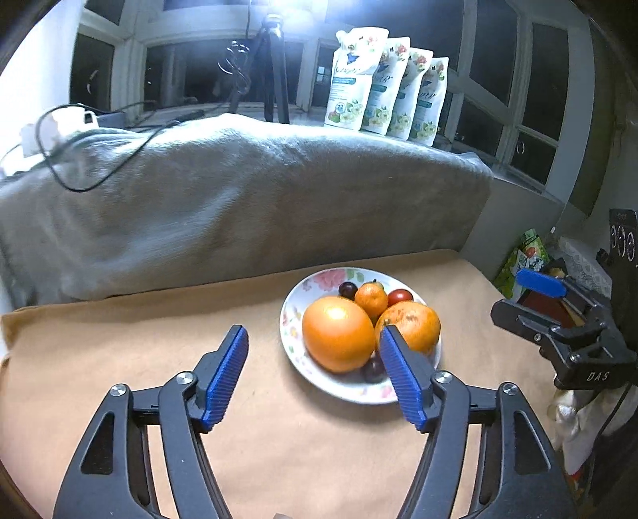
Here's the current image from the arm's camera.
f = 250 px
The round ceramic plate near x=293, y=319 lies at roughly 250 millimeters from the camera.
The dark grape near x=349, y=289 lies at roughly 290 millimeters from the camera.
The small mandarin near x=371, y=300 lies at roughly 250 millimeters from the camera.
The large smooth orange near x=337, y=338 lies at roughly 201 millimeters from the camera.
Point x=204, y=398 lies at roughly 66 millimeters from the camera.
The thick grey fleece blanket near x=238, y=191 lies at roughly 222 millimeters from the camera.
